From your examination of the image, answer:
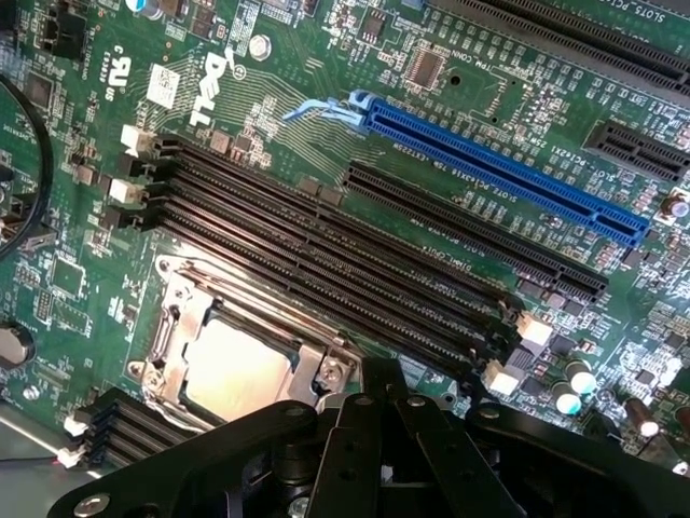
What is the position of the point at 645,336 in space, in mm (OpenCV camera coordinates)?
(101, 24, 141)

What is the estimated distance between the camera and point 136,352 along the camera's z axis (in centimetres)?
19.4

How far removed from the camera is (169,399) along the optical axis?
0.617 feet

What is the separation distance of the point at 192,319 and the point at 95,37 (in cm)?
11.5

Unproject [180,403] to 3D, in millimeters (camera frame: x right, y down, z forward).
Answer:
(-73, 62, 189)

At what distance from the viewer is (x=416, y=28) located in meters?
0.13

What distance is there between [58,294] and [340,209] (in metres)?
0.14

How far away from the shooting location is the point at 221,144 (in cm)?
15.6

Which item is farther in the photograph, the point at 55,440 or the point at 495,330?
the point at 55,440

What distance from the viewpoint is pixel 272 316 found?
0.17 meters

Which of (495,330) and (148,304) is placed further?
(148,304)

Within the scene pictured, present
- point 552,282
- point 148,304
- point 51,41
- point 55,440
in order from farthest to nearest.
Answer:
1. point 55,440
2. point 148,304
3. point 51,41
4. point 552,282

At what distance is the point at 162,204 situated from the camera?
16.6 centimetres

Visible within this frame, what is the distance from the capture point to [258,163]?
157 mm

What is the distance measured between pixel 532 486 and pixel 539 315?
66 mm

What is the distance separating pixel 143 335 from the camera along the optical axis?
0.19 metres

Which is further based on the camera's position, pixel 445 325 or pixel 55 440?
pixel 55 440

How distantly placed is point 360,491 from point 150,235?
142mm

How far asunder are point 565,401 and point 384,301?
7.0cm

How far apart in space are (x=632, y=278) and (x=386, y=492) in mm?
110

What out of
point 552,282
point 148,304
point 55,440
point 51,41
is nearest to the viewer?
point 552,282

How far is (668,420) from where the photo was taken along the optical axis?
0.14m

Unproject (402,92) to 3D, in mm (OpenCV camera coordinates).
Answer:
(19, -56, 139)
